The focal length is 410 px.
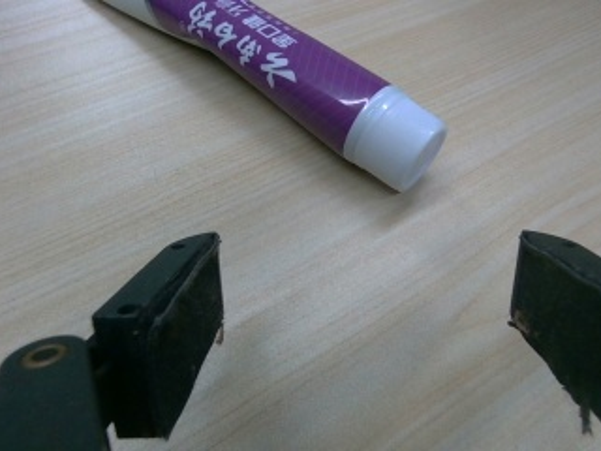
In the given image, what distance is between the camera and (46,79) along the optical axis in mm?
174

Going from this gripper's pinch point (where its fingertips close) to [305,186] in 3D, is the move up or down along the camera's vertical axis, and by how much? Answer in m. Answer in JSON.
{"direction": "up", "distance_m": 0.021}

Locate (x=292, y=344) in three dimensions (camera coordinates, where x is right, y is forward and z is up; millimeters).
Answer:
(-2, 119, -35)

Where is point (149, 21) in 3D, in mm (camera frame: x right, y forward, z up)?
(-64, 179, 87)

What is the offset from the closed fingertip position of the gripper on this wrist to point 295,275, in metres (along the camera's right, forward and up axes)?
(-0.021, 0.018, -0.008)

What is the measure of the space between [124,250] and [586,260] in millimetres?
126

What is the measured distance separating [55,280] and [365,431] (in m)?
0.10

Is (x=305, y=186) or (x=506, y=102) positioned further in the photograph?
(x=506, y=102)

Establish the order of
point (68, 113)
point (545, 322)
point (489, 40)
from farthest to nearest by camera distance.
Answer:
point (489, 40) > point (68, 113) > point (545, 322)

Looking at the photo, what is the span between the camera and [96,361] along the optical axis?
0.215ft

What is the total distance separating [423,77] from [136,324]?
16.0 centimetres

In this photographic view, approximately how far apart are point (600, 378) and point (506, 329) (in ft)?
0.19

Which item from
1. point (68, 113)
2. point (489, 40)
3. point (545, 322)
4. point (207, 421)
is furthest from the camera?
point (489, 40)

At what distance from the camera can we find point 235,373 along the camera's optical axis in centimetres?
11.5

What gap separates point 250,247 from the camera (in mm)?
135

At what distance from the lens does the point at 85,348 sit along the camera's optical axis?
0.209 feet

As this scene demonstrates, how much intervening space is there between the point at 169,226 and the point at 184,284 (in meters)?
0.07

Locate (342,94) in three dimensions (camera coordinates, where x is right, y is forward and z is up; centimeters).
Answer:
(1.4, 13.2, 4.3)

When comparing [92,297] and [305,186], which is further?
[305,186]

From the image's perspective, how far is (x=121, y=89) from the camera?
0.17 m

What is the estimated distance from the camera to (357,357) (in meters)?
0.12

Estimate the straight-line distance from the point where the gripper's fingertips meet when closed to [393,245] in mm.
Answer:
25

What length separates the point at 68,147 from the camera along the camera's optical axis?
0.16m

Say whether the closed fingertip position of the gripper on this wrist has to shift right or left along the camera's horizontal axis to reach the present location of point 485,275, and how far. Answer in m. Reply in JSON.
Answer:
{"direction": "right", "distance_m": 0.041}

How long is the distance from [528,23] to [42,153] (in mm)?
227

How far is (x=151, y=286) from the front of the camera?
0.07m
